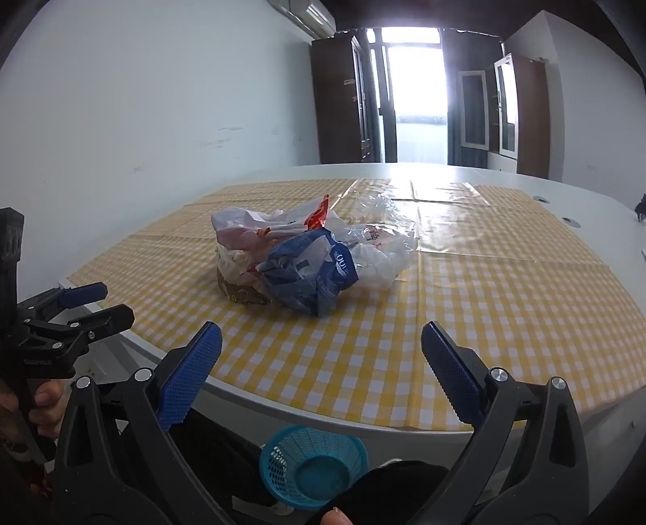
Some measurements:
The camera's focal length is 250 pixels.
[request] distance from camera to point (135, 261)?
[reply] Looks like 0.427 m.
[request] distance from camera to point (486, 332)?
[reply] Looks like 0.194 m.
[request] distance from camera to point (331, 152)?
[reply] Looks like 2.436 m.
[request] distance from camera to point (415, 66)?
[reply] Looks like 2.532 m.
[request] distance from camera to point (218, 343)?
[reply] Looks like 0.104 m.
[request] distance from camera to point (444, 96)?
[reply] Looks like 2.532 m.
